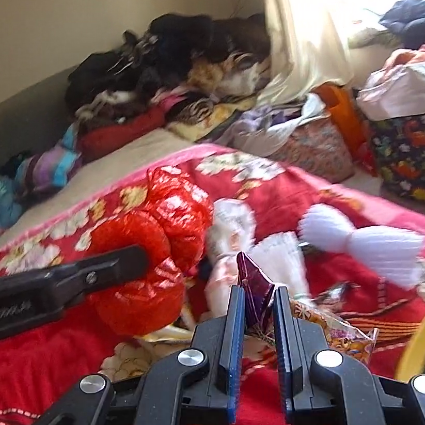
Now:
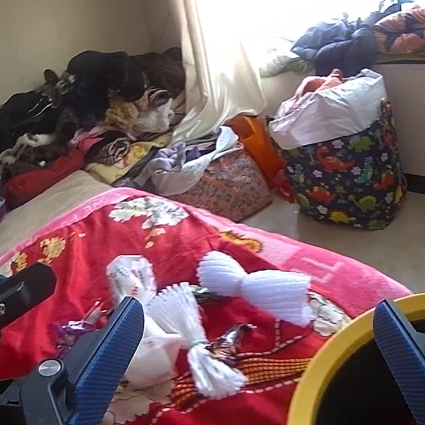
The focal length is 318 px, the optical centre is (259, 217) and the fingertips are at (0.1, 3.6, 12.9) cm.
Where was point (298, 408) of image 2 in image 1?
[407, 369]
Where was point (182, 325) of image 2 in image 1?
[284, 277]
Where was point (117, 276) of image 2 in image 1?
[216, 220]
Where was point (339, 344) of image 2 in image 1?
out of view
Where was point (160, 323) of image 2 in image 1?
[262, 273]
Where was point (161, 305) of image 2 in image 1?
[262, 254]
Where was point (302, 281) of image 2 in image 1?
[416, 239]
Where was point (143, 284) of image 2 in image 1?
[243, 231]
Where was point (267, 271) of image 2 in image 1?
[378, 227]
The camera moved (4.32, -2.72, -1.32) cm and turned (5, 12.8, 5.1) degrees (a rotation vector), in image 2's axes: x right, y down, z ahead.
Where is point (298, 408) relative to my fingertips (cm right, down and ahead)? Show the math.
In image 1: (407, 369)
Lens distortion: too large to triangulate
Depth ≈ 22.0 cm
Right of the camera ≈ 3.1 cm
Down from the camera ≈ 15.2 cm
From the fingertips = (right, down, depth) - fingertips = (3.1, 15.2, 22.0) - (0.1, 3.6, 12.9) = (3.0, 11.6, 9.1) cm
Would the fingertips close on that exact spot? no
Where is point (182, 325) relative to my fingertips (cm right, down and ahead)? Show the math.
In image 1: (284, 277)
Lens distortion: too large to triangulate
Depth ≈ 30.9 cm
Right of the camera ≈ -8.0 cm
Down from the camera ≈ 11.1 cm
From the fingertips = (right, down, depth) - fingertips = (-8.0, 11.1, 30.9) - (0.1, 3.6, 12.9) = (-8.1, 7.5, 18.0) cm
Would the fingertips close on that exact spot? no
